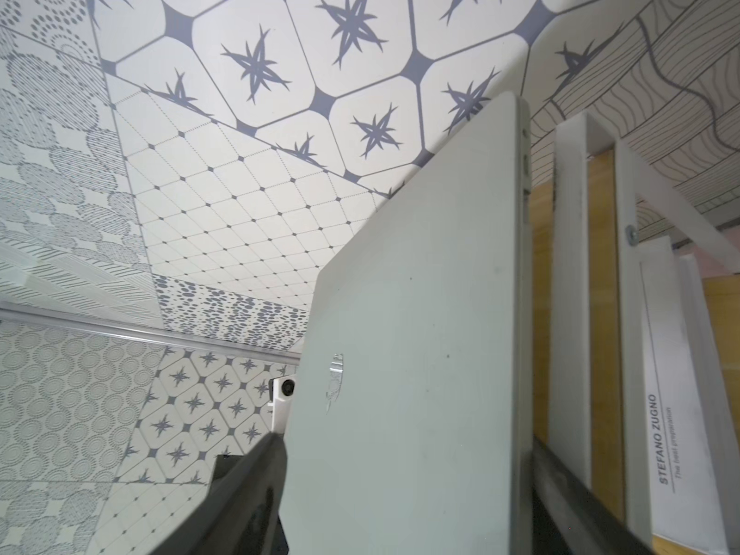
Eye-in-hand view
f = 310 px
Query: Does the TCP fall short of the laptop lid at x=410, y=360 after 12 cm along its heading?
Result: Nope
